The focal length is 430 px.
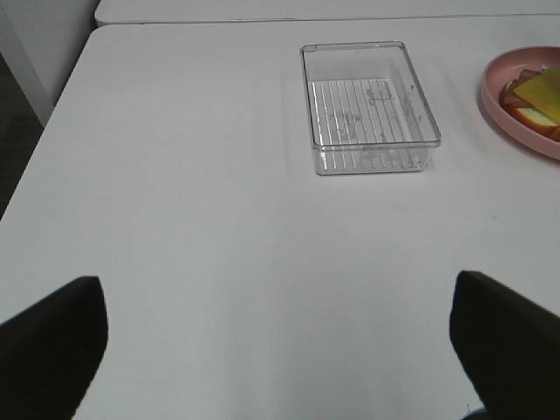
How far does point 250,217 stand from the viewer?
44.4cm

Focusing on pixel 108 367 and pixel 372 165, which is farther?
pixel 372 165

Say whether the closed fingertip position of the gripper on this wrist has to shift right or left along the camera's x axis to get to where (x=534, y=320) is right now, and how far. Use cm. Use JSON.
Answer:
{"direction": "right", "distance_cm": 5.3}

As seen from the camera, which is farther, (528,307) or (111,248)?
(111,248)

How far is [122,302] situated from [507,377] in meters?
0.349

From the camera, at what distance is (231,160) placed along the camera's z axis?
0.497 m

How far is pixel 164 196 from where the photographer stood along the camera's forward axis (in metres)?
0.463

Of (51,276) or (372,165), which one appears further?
(372,165)

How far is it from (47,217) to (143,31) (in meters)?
0.358

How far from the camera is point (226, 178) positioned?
0.479 metres

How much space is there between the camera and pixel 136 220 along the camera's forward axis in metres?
0.443

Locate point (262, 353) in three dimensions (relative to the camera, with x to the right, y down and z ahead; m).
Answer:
(-0.013, 0.133, 0.355)

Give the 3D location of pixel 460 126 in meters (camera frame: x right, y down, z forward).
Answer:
(0.223, -0.078, 0.531)

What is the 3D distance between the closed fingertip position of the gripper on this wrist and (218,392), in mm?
253

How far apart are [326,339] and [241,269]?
100 mm

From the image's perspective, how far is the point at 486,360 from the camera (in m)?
0.105

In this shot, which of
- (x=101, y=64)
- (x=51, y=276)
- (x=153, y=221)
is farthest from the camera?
(x=101, y=64)

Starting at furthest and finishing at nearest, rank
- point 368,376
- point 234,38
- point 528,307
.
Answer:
point 234,38 > point 368,376 > point 528,307

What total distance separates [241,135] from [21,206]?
0.814 ft

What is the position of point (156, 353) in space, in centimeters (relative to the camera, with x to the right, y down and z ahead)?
(-10.0, 13.3, 35.6)

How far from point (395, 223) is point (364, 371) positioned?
0.152m

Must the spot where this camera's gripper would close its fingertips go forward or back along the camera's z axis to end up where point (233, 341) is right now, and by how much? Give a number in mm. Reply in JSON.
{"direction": "forward", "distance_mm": 240}

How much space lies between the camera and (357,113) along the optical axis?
0.548m

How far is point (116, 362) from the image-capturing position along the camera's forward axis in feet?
1.153

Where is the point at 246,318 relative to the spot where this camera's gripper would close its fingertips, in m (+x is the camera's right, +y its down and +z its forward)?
(-0.028, 0.079, 0.254)

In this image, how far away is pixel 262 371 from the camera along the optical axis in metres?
0.346

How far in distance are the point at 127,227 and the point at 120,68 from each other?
0.924 ft
